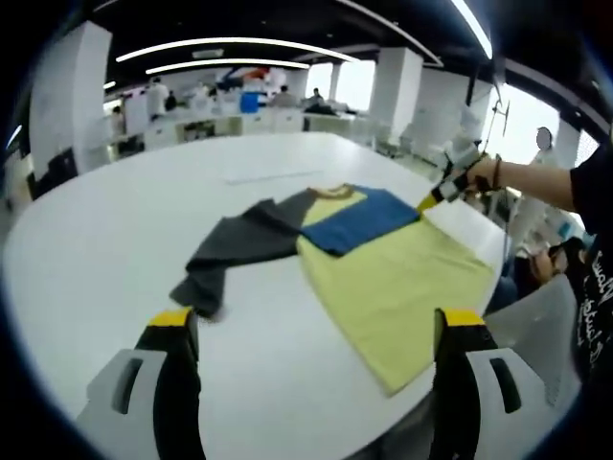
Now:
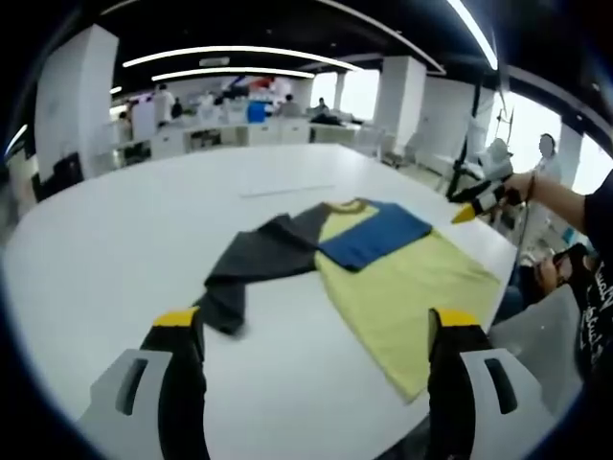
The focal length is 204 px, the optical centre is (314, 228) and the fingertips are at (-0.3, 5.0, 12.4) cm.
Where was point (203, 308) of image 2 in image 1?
[184, 292]
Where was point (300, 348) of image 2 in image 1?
[277, 333]
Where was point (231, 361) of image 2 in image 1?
[208, 345]
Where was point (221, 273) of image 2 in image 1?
[203, 257]
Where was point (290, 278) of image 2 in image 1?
[271, 262]
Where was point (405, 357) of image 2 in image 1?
[387, 347]
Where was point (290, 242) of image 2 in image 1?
[273, 227]
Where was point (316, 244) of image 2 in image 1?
[299, 229]
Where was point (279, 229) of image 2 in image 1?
[263, 214]
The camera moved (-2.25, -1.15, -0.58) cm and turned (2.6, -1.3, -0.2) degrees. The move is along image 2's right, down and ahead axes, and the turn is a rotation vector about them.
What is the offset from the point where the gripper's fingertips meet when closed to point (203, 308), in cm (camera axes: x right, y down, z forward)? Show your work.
Match in image 1: (184, 292)
Lens distortion: too large to triangulate
Estimated depth: about 23.5 cm
Right of the camera: about -15.2 cm
Down from the camera: about 11.1 cm
From the fingertips = (right, down, depth) - fingertips = (-15.2, 11.1, 23.5) - (-0.3, 5.0, 12.4) = (-14.9, 6.1, 11.1) cm
Between the fingers? no
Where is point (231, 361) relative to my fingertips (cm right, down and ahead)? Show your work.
Match in image 1: (208, 345)
Lens distortion: too large to triangulate
Estimated depth: about 18.5 cm
Right of the camera: about -9.6 cm
Down from the camera: about 15.5 cm
From the fingertips = (right, down, depth) - fingertips = (-9.6, 15.5, 18.5) - (-0.3, 5.0, 12.4) = (-9.3, 10.5, 6.1) cm
Between the fingers? no
